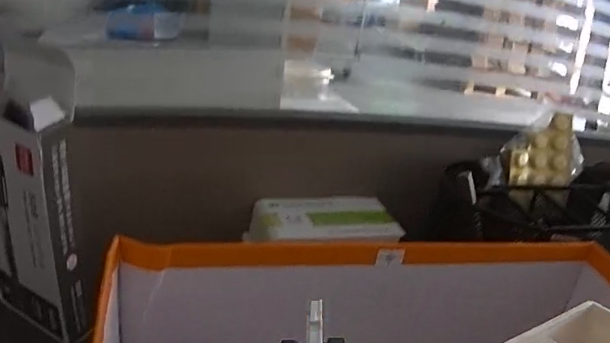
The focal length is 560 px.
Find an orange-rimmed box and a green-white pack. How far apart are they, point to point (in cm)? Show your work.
Orange-rimmed box: pixel (243, 255), depth ≈ 27.6 cm
Green-white pack: pixel (325, 217), depth ≈ 38.5 cm
Difference in the image plane ≈ 4.6 cm
Depth difference = 38.5 − 27.6 = 10.9 cm
Straight-line distance = √(difference in the image plane² + depth difference²) = √(4.6² + 10.9²) = 11.8 cm
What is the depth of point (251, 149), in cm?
37.6
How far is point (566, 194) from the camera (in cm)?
43.3
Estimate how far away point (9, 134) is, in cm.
26.7
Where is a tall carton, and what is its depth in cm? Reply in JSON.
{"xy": [30, 217], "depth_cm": 28.8}
